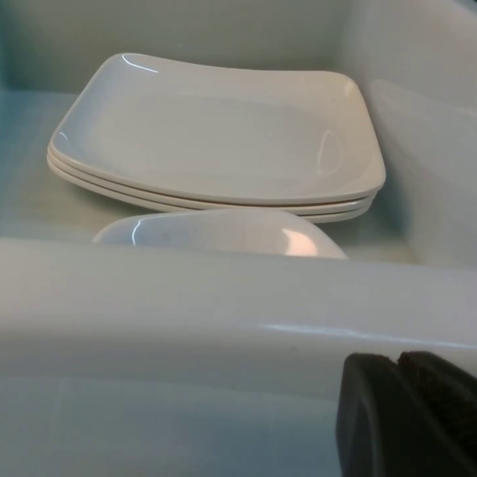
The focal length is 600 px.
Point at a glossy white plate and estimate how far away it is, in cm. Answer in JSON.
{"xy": [184, 130], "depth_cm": 47.1}
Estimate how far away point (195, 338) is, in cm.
12.6
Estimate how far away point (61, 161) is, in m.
0.40
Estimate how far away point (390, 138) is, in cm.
44.4
